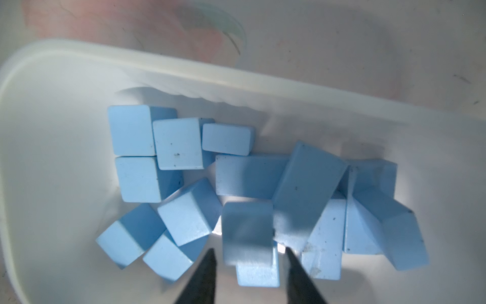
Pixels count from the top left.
> I'm teleoperating. How do I nudge the gripper in its own frame to get to the blurred block seen at (247, 232)? In inches, please.
right 0.0, up 0.2 and forward 0.4
